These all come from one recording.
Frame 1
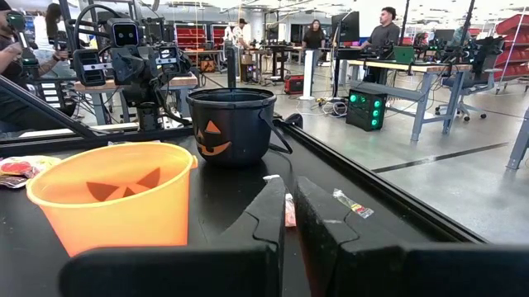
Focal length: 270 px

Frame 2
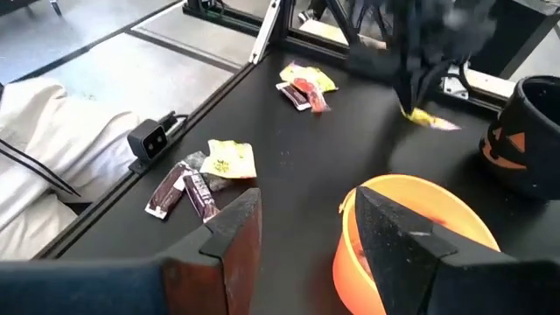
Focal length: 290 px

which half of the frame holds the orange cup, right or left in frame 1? left
